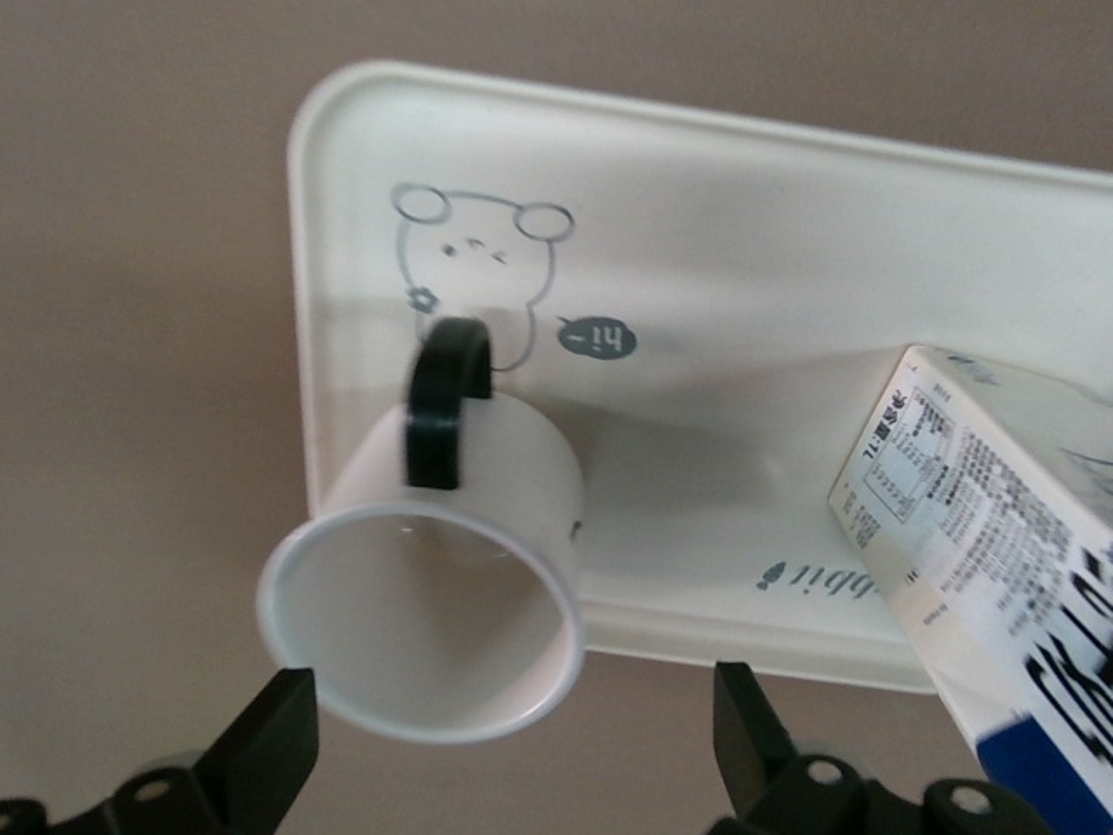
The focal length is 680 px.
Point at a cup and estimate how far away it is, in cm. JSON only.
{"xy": [473, 599], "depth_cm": 26.8}
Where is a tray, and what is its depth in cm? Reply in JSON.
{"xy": [705, 287], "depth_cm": 23.1}
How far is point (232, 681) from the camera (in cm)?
34.1
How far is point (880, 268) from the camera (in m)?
0.22
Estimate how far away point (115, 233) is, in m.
0.23
